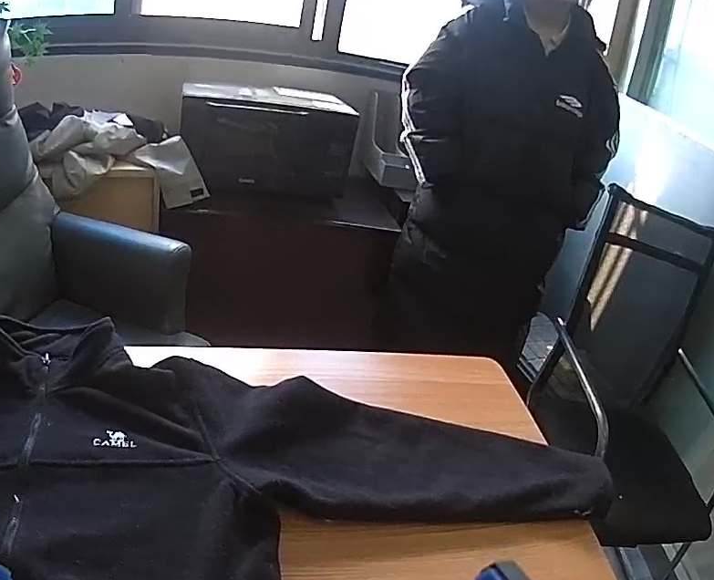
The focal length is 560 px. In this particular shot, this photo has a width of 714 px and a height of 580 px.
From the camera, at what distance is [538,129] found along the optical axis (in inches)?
51.21

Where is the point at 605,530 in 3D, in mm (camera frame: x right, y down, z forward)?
(564, 481, 1049)

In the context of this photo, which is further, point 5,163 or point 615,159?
point 615,159

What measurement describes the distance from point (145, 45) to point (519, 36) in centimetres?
114.4

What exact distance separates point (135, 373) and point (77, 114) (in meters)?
1.109

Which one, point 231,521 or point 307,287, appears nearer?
point 231,521

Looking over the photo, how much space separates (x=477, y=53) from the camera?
4.171ft

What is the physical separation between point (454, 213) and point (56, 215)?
991 millimetres

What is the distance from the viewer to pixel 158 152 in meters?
1.443

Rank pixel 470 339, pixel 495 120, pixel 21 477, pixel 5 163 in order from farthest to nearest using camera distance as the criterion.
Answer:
pixel 470 339
pixel 495 120
pixel 5 163
pixel 21 477

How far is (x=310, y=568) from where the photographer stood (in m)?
0.478

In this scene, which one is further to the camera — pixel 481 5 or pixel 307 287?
pixel 307 287

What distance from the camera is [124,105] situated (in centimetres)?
167.1

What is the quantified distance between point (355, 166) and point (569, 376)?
100.9 centimetres

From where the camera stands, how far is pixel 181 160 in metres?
1.453

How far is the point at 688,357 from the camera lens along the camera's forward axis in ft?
5.046

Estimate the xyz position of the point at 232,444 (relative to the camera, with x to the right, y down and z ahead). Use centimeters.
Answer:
(-13.3, 16.7, 57.6)

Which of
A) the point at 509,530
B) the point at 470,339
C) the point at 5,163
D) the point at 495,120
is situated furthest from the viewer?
the point at 470,339

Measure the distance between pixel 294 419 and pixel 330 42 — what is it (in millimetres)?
1577

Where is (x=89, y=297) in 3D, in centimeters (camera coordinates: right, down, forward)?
(-63.6, 0.3, 123.5)

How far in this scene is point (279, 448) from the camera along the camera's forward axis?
1.959 ft

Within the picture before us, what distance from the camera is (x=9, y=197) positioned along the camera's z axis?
110.8 cm

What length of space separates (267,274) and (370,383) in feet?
2.989
